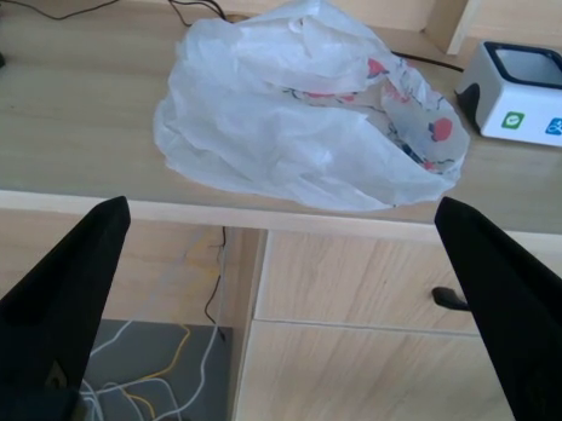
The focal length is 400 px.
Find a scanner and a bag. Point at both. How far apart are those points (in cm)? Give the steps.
Scanner: pixel (529, 90), depth ≈ 41.0 cm
Bag: pixel (307, 109), depth ≈ 23.9 cm
Difference in the image plane ≈ 26.0 cm
Depth difference = 41.0 - 23.9 = 17.1 cm
Total distance = √(difference in the image plane² + depth difference²) = √(26.0² + 17.1²) = 31.1 cm
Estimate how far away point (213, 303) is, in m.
1.175
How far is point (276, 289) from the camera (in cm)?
38.8
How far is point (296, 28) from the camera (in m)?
0.471
